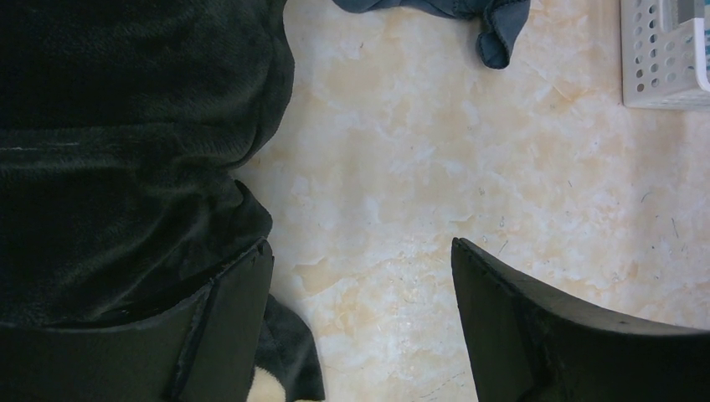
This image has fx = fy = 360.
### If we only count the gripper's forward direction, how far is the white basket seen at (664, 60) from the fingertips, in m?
0.245 m

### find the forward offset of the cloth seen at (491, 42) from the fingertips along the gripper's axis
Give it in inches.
9.5 in

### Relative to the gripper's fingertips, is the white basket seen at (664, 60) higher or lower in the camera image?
higher

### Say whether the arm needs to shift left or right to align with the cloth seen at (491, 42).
right

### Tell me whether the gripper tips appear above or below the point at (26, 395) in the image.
above

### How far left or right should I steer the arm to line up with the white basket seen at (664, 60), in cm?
right by 29.2 cm

